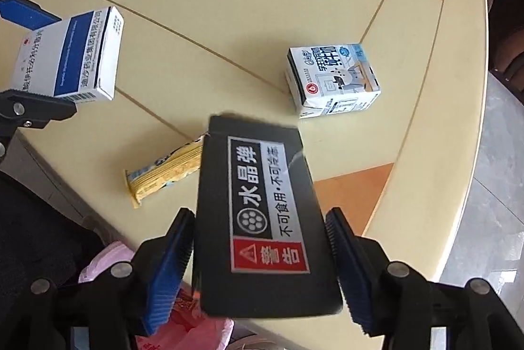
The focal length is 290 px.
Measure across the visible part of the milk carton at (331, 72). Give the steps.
Physical span ≈ 7.2 cm
Edges: (328, 45), (337, 113)
Span in pixels = sqrt((337 - 328)^2 + (113 - 45)^2) = 69 px
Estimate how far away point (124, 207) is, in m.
0.258
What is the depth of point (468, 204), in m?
0.772
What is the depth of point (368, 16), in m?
0.374
